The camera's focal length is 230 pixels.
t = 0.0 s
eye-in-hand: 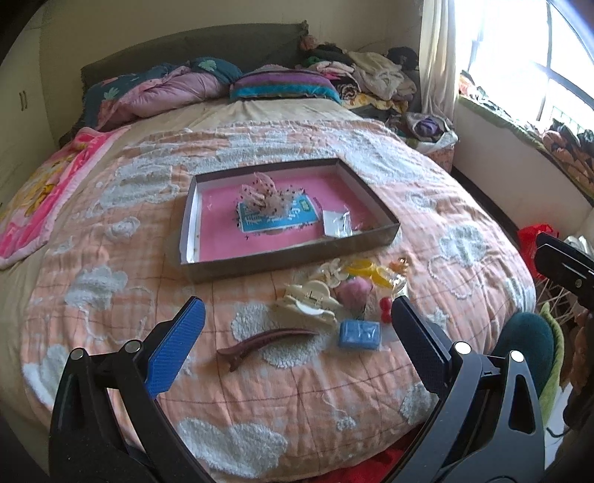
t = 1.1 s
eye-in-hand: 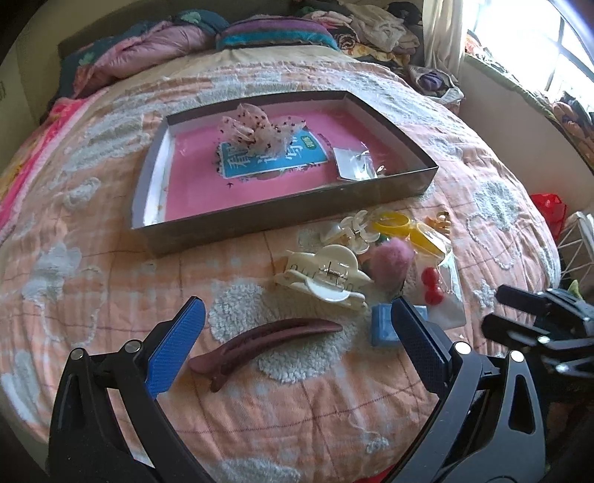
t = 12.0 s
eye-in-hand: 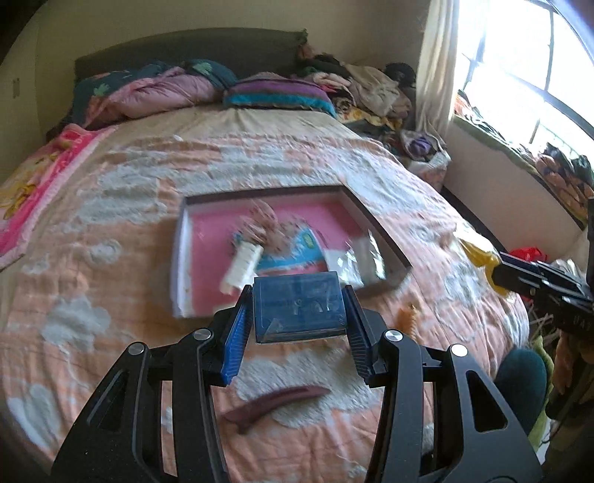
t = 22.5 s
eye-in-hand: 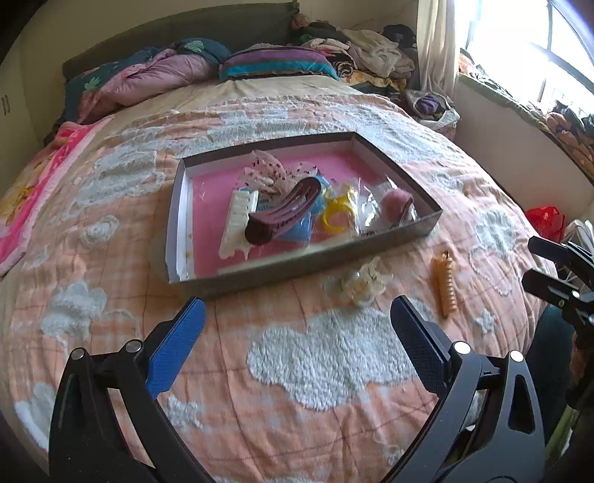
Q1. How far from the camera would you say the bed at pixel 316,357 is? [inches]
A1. Roughly 6.9 inches.

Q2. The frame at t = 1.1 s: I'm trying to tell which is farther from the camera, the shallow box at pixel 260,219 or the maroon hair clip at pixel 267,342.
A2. The shallow box sits farther back.

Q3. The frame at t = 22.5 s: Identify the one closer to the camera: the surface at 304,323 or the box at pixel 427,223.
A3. It's the surface at 304,323.

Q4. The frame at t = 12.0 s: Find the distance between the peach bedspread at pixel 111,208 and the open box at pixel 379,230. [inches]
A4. Best guess: 20.1 inches.

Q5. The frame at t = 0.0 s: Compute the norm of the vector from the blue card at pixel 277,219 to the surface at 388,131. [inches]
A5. Best guess: 25.5 inches.

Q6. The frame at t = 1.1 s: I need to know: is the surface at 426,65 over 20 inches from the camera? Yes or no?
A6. yes

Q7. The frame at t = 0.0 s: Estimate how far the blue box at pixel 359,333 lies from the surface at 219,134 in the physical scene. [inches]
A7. The distance is about 26.0 inches.

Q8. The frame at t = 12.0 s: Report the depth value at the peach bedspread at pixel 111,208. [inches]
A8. Roughly 13.8 inches from the viewpoint.

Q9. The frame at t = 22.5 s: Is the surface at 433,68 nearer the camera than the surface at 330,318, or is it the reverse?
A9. The surface at 330,318 is closer to the camera.

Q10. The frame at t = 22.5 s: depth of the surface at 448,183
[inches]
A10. Roughly 13.8 inches from the viewpoint.

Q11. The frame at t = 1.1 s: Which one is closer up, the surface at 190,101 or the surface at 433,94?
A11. The surface at 190,101.

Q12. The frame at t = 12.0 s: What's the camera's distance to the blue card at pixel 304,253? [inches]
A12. Depth: 13.1 inches.

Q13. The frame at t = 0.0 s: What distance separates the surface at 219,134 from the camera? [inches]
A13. The depth is 24.8 inches.

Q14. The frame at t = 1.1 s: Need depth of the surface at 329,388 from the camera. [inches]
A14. It's roughly 5.3 inches from the lens.

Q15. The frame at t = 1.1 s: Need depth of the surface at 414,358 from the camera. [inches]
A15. The surface at 414,358 sits about 3.1 inches away.

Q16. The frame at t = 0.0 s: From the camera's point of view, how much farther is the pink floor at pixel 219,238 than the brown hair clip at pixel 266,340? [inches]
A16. The pink floor at pixel 219,238 is farther by 4.1 inches.

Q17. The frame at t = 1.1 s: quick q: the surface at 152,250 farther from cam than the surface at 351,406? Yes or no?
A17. yes

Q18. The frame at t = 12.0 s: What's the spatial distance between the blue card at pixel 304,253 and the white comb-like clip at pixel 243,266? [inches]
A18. Estimated: 4.2 inches.

